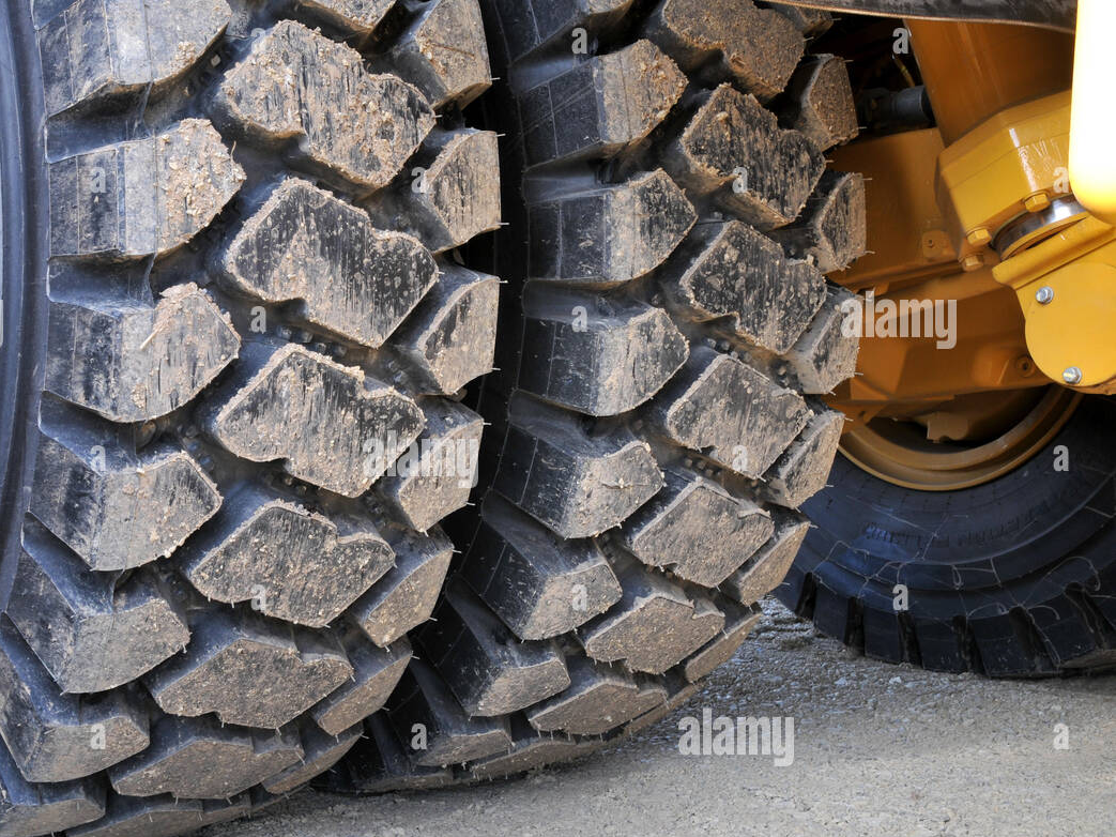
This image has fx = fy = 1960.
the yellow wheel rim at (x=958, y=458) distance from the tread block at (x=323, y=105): 7.7 ft
